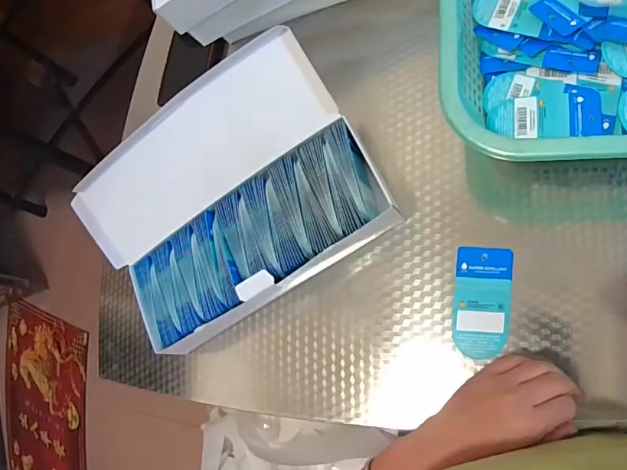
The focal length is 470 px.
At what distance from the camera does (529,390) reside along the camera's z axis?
293 millimetres

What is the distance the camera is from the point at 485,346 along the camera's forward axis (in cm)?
36.5

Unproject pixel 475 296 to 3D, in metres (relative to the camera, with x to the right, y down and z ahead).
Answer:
(0.135, 0.054, 0.379)

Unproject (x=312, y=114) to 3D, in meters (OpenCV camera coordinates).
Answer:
(-0.004, -0.105, 0.409)

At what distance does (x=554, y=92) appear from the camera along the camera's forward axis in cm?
33.4

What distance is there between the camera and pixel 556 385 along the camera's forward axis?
0.297 m

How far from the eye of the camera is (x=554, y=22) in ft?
1.048

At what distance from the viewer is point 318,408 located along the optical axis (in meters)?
2.861

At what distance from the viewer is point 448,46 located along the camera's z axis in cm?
33.0

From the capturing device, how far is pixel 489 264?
0.379 m

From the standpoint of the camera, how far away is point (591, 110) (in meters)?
0.314
